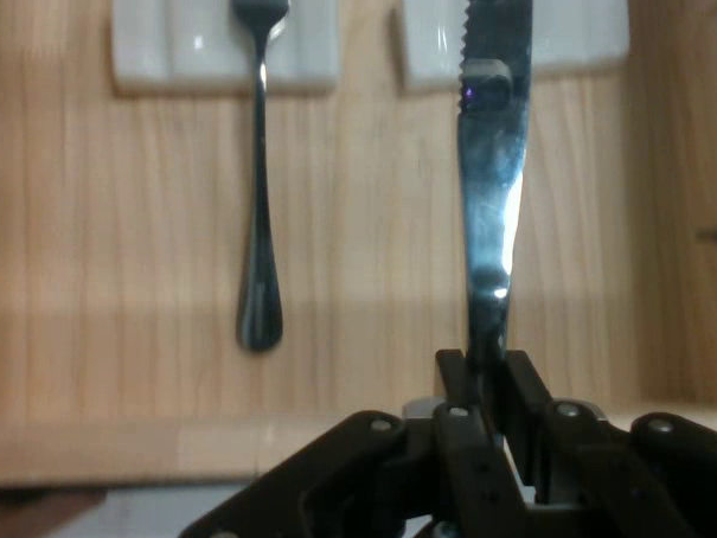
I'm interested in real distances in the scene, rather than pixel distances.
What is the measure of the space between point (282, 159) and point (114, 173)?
0.269 feet

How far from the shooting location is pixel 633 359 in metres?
0.345

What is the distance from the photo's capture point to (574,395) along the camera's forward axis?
13.49 inches

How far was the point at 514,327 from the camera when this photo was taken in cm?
34.6

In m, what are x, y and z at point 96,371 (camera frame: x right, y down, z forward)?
(-0.124, 0.049, 0.344)

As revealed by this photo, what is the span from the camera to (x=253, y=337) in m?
0.344

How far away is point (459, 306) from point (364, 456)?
22.9 cm

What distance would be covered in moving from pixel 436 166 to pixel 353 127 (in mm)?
46

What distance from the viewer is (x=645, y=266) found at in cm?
34.9

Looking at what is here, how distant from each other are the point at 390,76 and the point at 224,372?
0.167 metres

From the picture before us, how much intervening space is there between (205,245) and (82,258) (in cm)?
5.9

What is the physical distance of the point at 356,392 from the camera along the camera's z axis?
1.124 feet

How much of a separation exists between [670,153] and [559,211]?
0.199 feet

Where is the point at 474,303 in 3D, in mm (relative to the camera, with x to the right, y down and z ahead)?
(28, 8, 171)

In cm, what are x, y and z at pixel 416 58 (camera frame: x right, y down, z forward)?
(2.8, -10.1, 34.3)

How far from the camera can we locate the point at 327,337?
0.346 m

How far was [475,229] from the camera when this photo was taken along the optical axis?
16.6 cm

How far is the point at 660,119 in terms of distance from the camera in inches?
13.97
